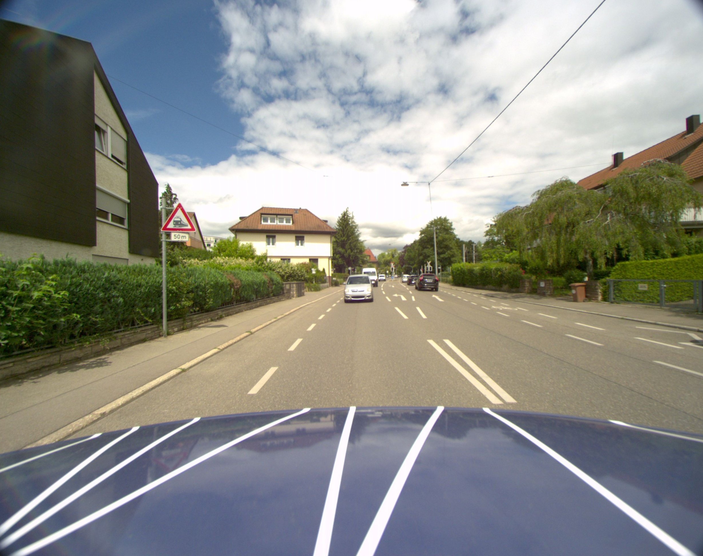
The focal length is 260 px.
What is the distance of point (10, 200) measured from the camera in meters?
6.94

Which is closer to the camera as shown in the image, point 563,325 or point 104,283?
point 104,283

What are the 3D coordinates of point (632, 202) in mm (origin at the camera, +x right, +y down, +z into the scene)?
(12818, -3419, 11762)

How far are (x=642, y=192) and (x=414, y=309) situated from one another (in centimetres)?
1143

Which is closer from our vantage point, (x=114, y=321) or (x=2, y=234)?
(x=114, y=321)

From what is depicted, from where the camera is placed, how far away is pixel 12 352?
3697mm

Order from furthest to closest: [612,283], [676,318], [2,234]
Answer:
1. [612,283]
2. [676,318]
3. [2,234]

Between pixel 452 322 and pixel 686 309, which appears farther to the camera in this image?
pixel 686 309

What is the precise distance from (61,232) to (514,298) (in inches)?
847

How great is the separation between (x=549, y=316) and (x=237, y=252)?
2504cm

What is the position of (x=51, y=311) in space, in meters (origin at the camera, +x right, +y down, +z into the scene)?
(-4.88, 0.55, 4.26)

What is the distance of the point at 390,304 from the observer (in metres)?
14.1

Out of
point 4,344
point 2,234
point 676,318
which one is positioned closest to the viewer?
point 4,344

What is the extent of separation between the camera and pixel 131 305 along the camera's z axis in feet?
19.1

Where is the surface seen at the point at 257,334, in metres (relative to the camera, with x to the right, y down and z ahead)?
(-2.74, 1.64, 7.62)

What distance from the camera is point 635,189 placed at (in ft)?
39.0

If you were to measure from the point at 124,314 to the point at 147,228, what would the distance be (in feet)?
34.8

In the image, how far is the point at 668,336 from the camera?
22.8 feet

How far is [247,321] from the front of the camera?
31.6 feet

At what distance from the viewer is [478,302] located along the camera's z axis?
14974 millimetres

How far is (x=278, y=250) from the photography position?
31555 millimetres

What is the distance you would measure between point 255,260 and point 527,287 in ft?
70.6

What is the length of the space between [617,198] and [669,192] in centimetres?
160
